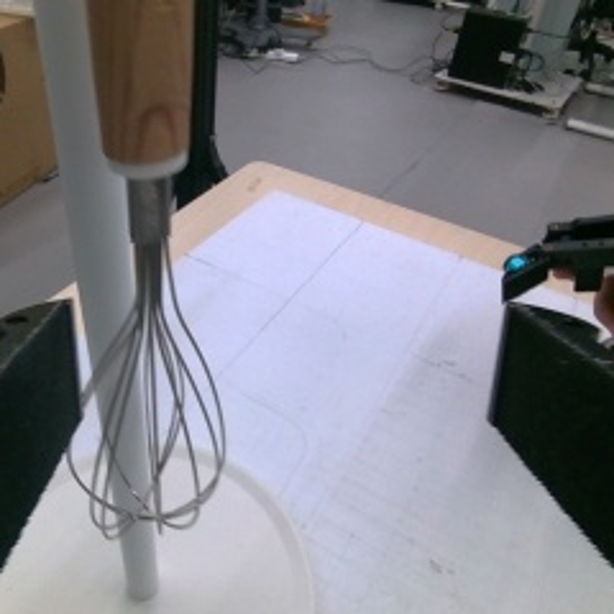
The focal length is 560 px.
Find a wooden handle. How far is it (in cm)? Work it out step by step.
Position in the image: (136, 78)
Endpoints: (95, 89), (190, 89)
Size in pixels = 190 - 95 = 95 px
True size ≈ 2.0 cm
Depth = focal length × true size / size in pixels = 560 × 2.0 / 95 = 11.8 cm
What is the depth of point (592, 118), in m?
2.945
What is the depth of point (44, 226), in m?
1.808
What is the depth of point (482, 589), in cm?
35.6
